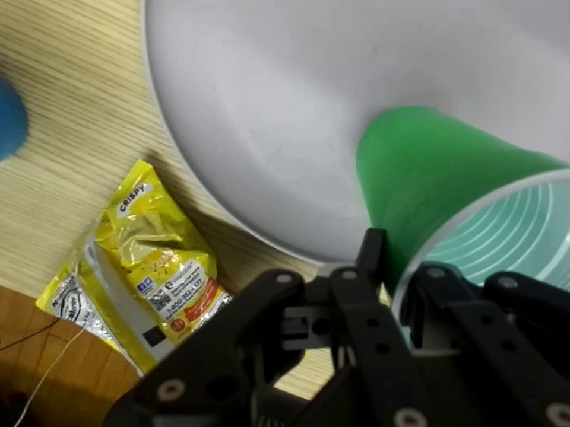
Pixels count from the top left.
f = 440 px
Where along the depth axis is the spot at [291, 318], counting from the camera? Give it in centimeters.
11.3

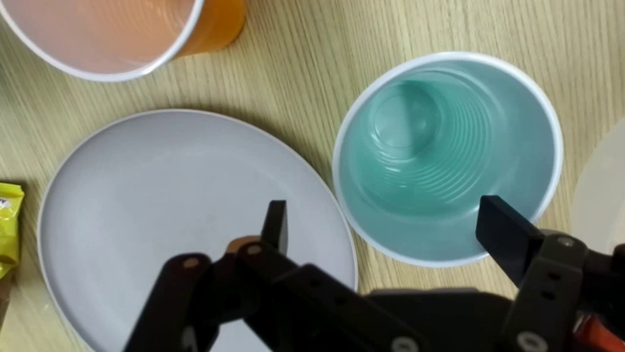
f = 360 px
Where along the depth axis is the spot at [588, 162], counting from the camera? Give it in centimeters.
25.5

